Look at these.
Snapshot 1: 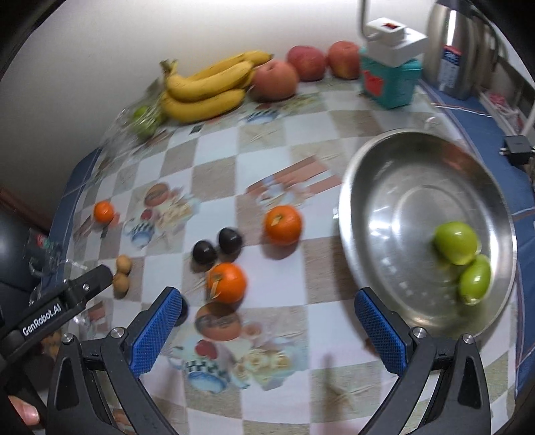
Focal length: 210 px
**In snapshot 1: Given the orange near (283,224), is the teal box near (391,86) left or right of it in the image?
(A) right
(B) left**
A

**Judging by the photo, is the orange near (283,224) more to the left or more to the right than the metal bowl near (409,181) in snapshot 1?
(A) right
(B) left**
B

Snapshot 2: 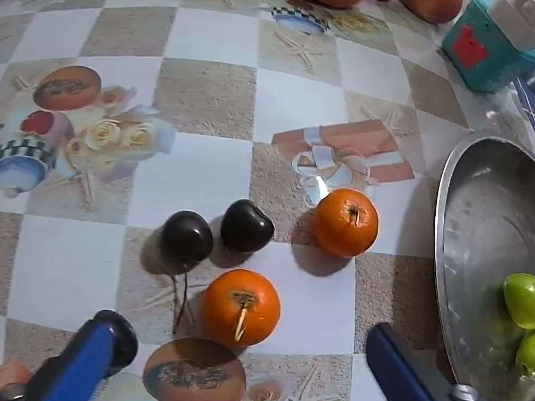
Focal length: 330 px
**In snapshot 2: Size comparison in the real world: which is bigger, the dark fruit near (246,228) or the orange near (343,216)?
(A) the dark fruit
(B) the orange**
B

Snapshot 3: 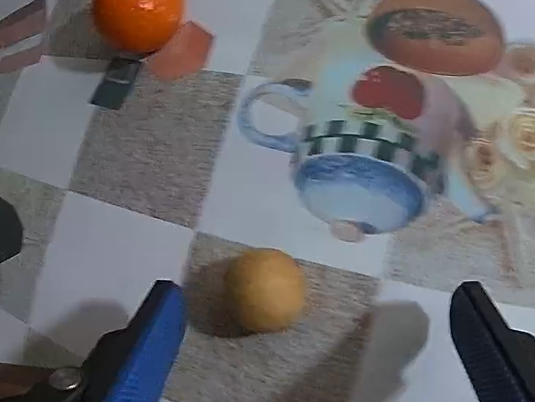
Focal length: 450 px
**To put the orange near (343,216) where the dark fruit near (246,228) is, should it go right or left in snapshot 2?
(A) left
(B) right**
A

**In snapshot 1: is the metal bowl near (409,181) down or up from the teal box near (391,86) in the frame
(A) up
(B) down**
B

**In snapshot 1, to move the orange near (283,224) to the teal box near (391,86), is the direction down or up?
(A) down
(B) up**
B

